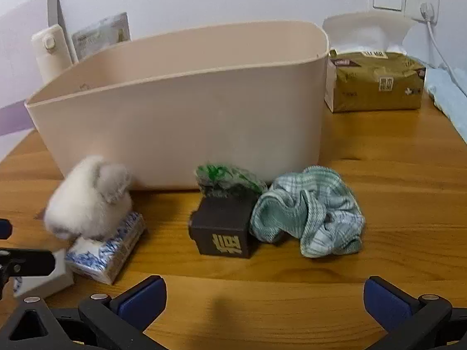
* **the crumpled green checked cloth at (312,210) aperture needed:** 83 mm
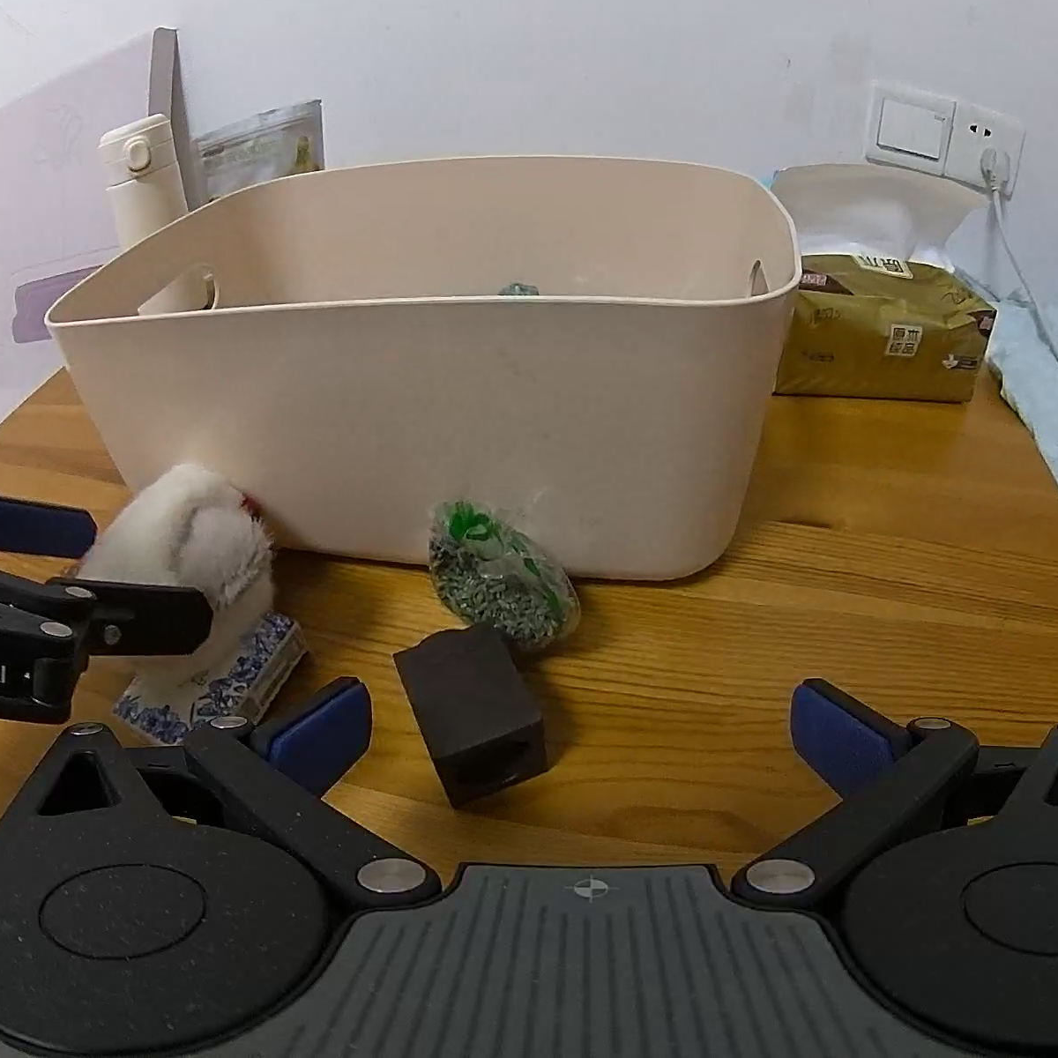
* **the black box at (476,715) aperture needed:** 32 mm
